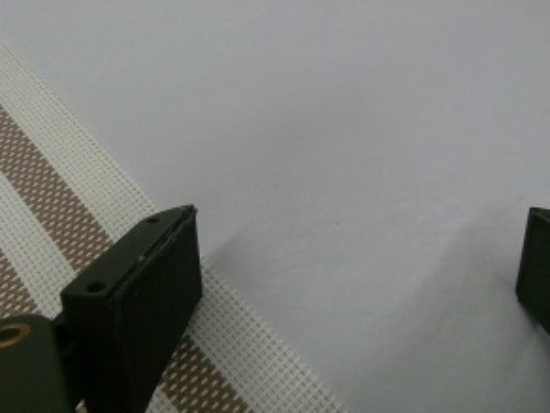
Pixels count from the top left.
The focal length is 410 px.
(1) I need to know if pixel (485, 268) is closer than 6 cm to the camera. (yes/no)
Solution: no
(2) What's the z-distance of pixel (196, 72) from the camera? In centimetres, please. Number only.
Solution: 14.1
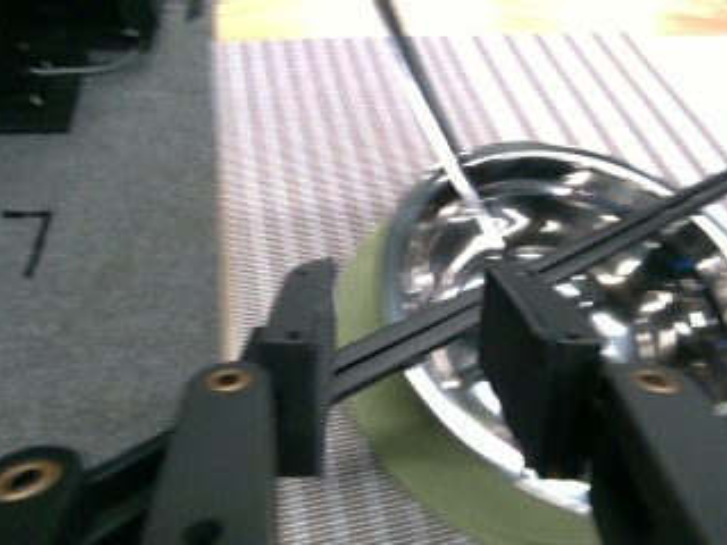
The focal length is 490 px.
(3) I need to know if the shiny steel bowl near (612, 282) is closer than 15 cm to the camera. (yes/no)
Solution: no
(4) What's the z-distance of pixel (519, 155) from the camera? In centimetres, please. Number only.
Solution: 19.1
